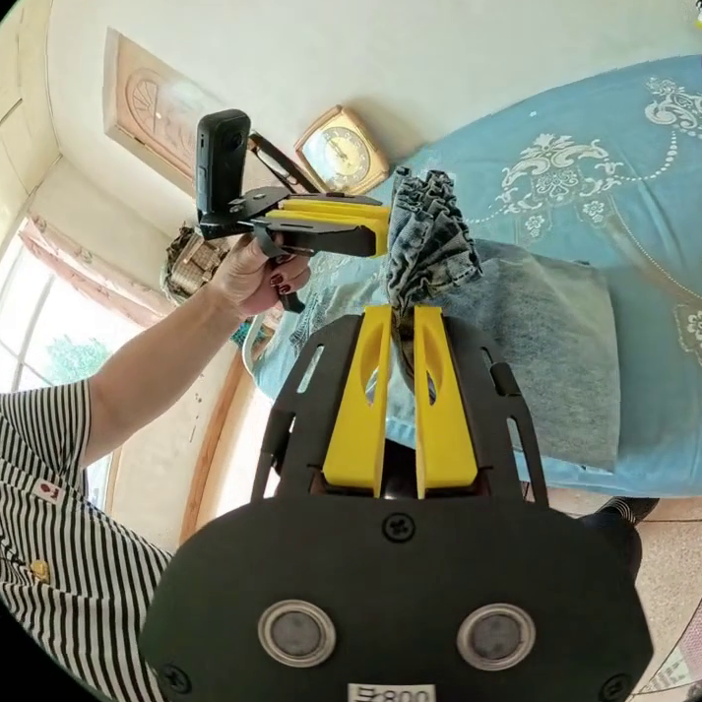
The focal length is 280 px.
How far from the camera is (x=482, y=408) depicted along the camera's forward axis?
72mm

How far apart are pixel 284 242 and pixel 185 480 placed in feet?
11.832

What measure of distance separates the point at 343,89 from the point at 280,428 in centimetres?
107.3

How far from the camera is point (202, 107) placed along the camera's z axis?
0.959m

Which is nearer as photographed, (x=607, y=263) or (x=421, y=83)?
(x=607, y=263)

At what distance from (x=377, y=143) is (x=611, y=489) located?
1139mm

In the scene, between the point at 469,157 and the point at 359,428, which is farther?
the point at 469,157

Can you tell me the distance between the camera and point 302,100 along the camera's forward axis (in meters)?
0.764

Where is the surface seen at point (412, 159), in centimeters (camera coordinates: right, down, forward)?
(19.5, -67.7, 81.0)

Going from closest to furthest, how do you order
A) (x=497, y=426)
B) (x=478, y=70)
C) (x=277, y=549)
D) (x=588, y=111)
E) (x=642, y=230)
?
1. (x=277, y=549)
2. (x=497, y=426)
3. (x=642, y=230)
4. (x=588, y=111)
5. (x=478, y=70)

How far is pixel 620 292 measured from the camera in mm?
224

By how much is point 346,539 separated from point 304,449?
2.7cm

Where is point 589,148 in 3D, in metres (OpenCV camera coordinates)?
(0.439, -0.378, 0.295)

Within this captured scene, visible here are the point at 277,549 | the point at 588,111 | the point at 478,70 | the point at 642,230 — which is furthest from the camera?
the point at 478,70

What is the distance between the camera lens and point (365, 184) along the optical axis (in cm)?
97.4

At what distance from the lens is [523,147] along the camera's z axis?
431 mm

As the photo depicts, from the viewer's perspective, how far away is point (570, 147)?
1.084ft

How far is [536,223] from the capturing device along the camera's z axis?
0.360 m

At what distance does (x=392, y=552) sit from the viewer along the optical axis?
45mm

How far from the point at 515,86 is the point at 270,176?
1.316 m

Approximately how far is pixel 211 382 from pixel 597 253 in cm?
332.1

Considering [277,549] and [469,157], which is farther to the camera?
[469,157]

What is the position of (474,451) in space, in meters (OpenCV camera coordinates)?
(0.030, 0.027, 0.064)
